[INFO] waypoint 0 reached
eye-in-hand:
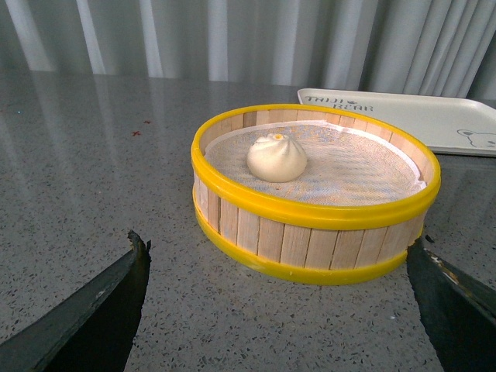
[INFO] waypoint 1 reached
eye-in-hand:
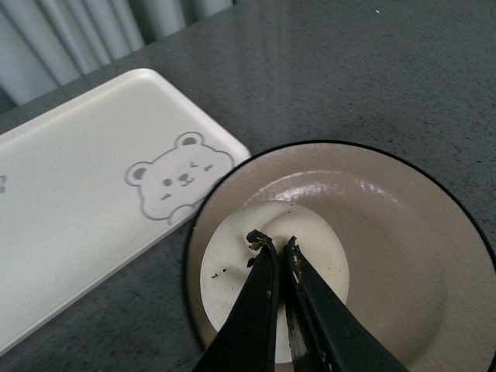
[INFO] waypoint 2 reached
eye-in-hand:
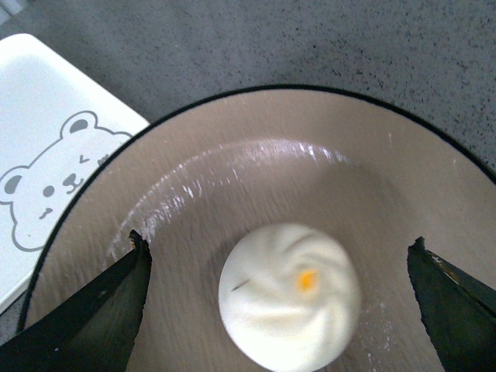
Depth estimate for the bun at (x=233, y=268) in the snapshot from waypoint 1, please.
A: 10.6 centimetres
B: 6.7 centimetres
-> A
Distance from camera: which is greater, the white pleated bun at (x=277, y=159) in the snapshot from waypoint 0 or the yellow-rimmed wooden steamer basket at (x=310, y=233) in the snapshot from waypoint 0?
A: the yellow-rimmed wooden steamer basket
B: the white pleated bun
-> B
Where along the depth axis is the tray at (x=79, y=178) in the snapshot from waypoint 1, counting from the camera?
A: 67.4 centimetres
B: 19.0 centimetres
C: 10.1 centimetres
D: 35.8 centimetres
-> D
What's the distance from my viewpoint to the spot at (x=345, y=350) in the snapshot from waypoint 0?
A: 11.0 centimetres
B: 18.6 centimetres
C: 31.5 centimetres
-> B
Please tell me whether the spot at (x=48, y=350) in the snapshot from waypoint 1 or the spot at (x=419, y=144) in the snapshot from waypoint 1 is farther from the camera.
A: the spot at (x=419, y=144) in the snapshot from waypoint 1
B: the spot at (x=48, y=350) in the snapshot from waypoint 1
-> A
